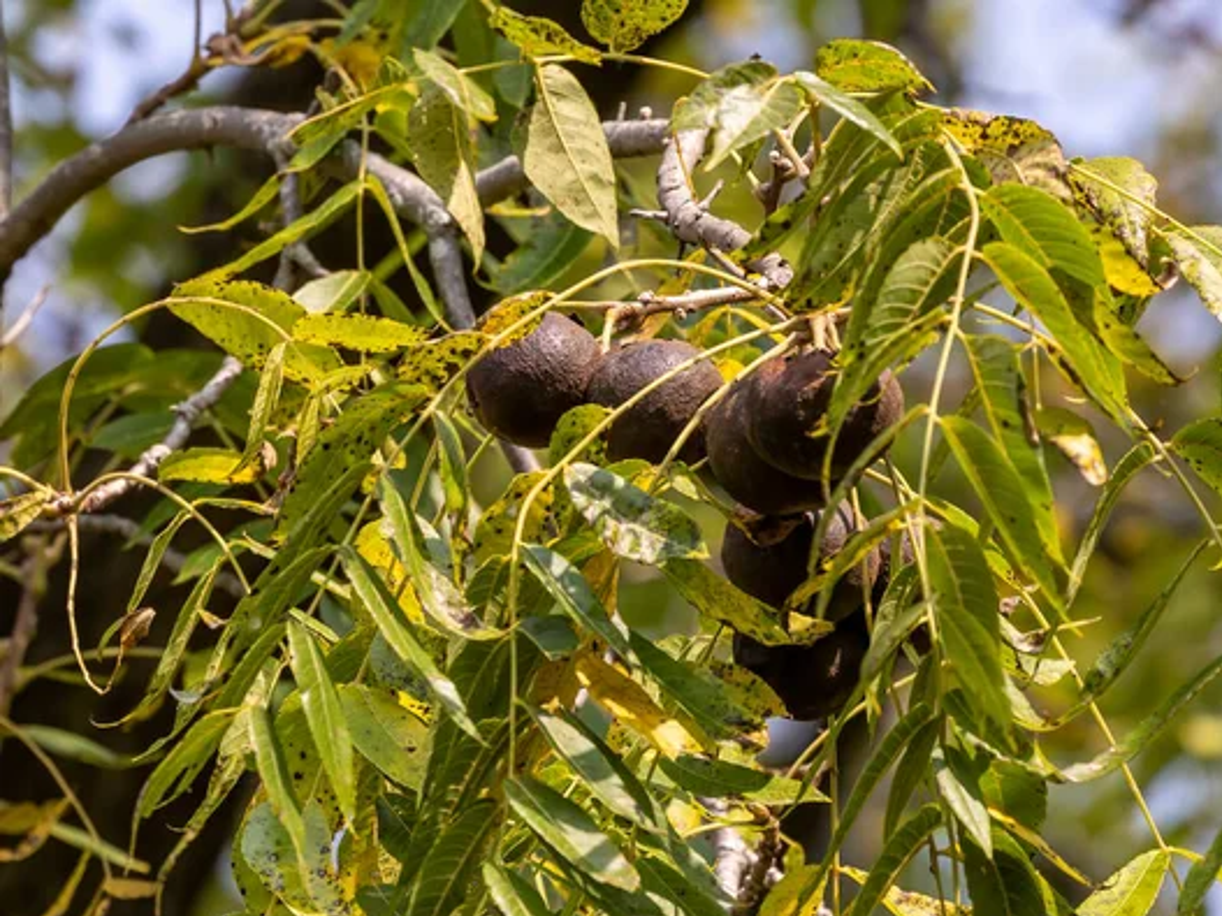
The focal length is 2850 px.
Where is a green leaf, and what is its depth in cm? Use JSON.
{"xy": [1014, 425], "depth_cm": 87.1}
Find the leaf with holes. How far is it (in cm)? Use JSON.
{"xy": [631, 518], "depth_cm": 94.6}
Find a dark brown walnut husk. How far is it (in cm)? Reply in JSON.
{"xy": [805, 411], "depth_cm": 95.8}
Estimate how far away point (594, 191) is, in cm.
106.4
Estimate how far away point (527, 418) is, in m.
1.095
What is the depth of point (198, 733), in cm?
97.0
